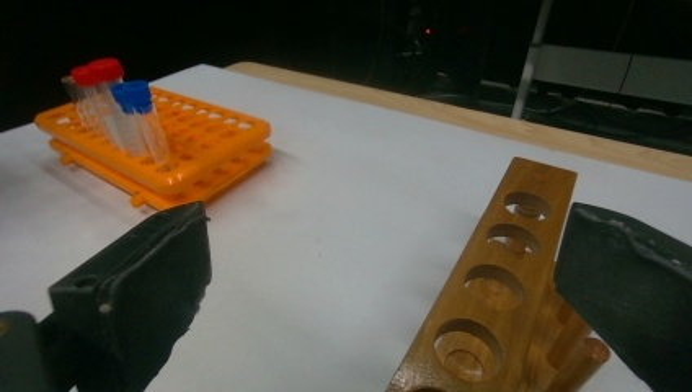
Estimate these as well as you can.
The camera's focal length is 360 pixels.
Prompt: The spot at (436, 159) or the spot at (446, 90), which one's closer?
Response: The closer one is the spot at (436, 159).

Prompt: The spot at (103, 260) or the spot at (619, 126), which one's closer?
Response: The closer one is the spot at (103, 260).

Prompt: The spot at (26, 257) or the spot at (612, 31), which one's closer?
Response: The closer one is the spot at (26, 257).

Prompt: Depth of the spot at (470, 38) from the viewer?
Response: It's 5.4 ft away.

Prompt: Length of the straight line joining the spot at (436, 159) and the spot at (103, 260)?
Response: Close to 1.1 ft.

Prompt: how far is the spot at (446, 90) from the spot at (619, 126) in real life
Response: Approximately 2.8 ft.

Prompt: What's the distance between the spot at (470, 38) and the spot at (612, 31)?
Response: The distance is about 1.9 ft.

